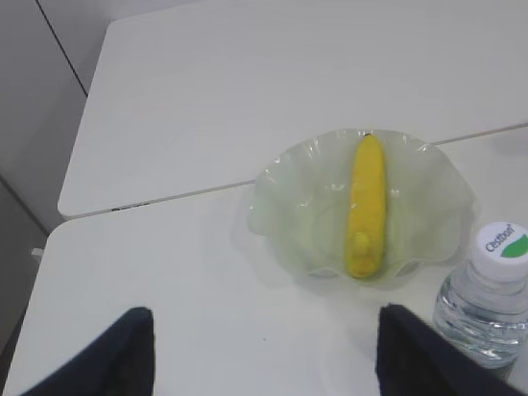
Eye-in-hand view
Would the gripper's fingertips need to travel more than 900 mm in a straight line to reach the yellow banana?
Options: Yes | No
No
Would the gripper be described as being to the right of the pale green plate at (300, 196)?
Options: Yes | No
No
